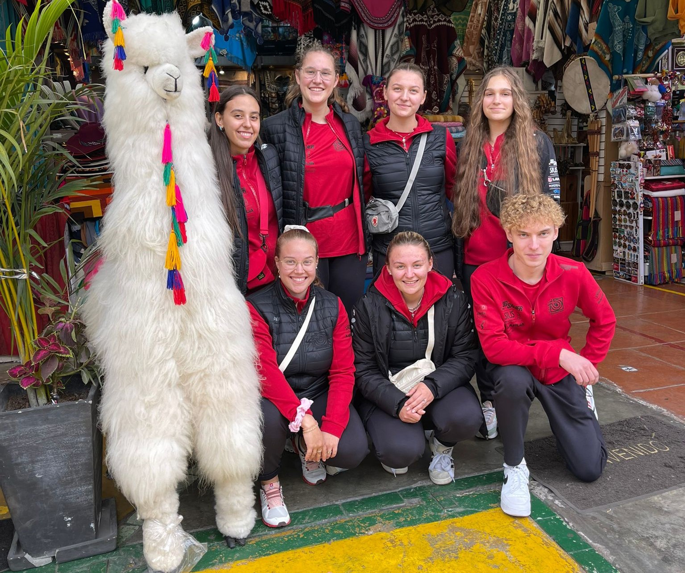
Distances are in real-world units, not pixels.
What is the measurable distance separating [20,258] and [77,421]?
63 cm

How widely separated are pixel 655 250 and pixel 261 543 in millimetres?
4676

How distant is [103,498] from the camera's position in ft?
7.92

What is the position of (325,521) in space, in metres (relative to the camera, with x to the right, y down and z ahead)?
(-0.06, 0.89, 2.27)

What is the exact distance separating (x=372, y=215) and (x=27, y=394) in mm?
1605

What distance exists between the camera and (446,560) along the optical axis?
2.02m

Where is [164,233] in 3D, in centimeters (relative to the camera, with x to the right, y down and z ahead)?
(-57, -17, 191)

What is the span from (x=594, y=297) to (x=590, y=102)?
3722mm

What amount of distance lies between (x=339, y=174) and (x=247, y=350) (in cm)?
106

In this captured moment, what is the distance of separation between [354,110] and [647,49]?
102 inches

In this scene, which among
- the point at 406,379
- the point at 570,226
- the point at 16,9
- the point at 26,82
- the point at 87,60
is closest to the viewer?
the point at 26,82

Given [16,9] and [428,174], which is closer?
[428,174]

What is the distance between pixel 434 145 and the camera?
111 inches

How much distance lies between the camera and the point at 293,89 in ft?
9.39

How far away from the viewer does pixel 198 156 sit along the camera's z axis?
78.5 inches

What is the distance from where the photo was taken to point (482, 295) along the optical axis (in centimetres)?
250

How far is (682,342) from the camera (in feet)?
13.2

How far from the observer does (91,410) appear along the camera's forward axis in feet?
6.79

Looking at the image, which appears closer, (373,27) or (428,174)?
(428,174)

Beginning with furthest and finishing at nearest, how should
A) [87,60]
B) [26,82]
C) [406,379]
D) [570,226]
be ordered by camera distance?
[570,226], [87,60], [406,379], [26,82]

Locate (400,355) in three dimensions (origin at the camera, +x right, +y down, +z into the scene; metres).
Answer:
(0.25, 0.30, 2.58)

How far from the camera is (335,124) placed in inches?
111
